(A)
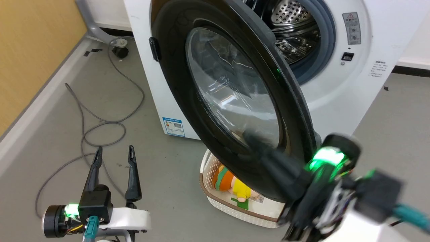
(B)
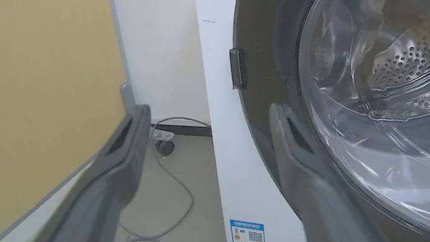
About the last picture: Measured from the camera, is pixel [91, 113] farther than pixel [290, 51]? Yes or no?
yes
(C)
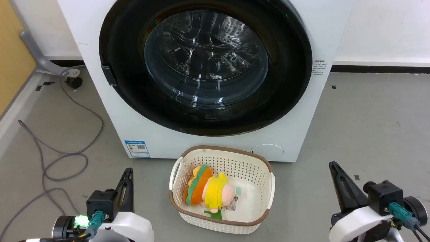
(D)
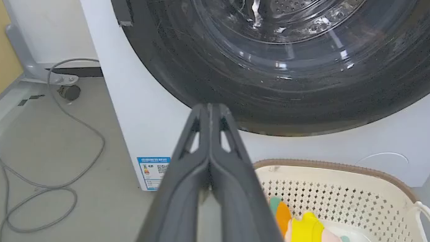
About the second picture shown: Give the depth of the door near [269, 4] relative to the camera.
Close to 38.8 centimeters.
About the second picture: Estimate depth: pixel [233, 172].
The camera is 57.3 centimeters from pixel [233, 172].
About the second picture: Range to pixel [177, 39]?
Its depth is about 106.7 centimeters.
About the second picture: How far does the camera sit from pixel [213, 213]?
Maybe 86.8 centimeters.
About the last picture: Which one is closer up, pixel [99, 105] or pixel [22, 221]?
Pixel [22, 221].
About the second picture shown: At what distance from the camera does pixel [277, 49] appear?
42.2 centimeters from the camera.
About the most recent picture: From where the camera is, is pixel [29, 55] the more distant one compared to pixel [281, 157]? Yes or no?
yes
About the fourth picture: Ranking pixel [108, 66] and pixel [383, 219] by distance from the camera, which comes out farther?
The more distant is pixel [383, 219].
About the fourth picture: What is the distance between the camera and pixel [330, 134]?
It's about 55.8 centimeters away.
